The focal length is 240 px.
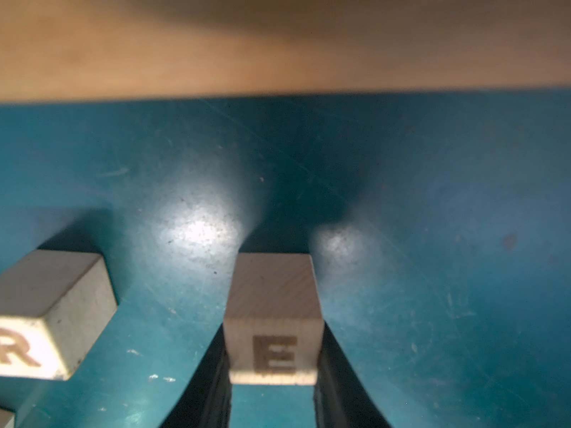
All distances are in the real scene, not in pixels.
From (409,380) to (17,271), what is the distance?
0.183 metres

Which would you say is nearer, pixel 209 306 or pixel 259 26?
pixel 259 26

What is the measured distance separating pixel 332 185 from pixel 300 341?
1.90 inches

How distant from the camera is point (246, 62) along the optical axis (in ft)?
0.224

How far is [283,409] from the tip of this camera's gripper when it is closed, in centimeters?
7.9

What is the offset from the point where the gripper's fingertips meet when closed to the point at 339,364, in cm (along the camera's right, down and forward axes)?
(1.9, -0.6, -2.2)

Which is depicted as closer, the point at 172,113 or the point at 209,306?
the point at 172,113

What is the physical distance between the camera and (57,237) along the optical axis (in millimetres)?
91

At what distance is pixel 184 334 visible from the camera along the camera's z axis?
0.383 ft

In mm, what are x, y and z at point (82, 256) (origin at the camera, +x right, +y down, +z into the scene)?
(-82, 16, 91)

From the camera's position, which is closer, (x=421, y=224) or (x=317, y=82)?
(x=317, y=82)

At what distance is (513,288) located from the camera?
10.9cm

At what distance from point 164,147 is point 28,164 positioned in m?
0.051

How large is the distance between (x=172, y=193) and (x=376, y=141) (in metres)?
0.073

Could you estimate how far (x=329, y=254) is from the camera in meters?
0.099

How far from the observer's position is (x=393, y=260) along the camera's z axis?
101 mm

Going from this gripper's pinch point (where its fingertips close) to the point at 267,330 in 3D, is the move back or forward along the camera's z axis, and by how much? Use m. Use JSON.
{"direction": "back", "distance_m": 0.024}

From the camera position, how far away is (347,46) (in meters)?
0.068

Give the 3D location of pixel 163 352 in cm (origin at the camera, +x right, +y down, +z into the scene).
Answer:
(-6.4, 6.7, 12.2)

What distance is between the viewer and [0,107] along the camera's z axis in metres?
0.069

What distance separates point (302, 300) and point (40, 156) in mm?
101

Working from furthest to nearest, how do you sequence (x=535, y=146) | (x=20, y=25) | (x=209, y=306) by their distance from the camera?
(x=209, y=306), (x=535, y=146), (x=20, y=25)

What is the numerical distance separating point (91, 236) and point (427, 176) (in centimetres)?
12.8

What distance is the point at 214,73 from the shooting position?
69 millimetres

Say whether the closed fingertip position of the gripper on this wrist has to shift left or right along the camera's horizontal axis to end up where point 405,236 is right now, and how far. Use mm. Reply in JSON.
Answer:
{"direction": "right", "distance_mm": 48}

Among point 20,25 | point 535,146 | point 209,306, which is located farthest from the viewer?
point 209,306

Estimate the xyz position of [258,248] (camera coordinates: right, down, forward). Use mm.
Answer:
(-11, 12, 96)
